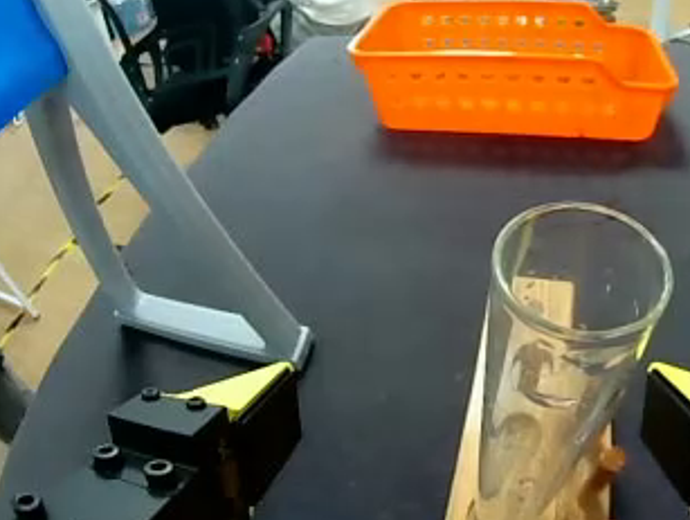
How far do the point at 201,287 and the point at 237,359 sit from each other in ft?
0.257

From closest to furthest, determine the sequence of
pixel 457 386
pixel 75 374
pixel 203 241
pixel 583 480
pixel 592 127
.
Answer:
pixel 583 480 < pixel 203 241 < pixel 457 386 < pixel 75 374 < pixel 592 127

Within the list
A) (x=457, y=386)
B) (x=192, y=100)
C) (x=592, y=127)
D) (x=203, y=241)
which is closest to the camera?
(x=203, y=241)

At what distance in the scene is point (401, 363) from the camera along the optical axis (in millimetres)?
283

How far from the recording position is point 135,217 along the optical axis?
1850mm

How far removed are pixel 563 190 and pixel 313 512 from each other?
0.296m

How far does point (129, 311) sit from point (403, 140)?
28.8cm

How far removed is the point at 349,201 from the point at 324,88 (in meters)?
0.221

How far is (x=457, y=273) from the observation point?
1.044ft

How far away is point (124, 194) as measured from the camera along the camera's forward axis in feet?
6.567

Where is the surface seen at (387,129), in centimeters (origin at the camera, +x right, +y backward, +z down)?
(4.0, -45.8, -12.8)

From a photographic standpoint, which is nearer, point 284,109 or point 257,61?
point 284,109

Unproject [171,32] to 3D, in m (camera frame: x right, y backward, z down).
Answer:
(-0.533, -1.202, -0.613)

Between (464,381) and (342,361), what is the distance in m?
0.075

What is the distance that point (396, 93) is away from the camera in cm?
41.3

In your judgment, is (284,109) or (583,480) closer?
(583,480)

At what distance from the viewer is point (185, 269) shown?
383 millimetres

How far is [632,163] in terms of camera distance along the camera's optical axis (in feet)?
1.146

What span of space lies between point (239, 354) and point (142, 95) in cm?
125.0

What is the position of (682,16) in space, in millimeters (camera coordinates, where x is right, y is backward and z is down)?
(2140, -2239, -1580)

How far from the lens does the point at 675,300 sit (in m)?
0.255

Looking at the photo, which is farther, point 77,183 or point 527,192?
point 527,192

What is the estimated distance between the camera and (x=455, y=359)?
0.275 meters
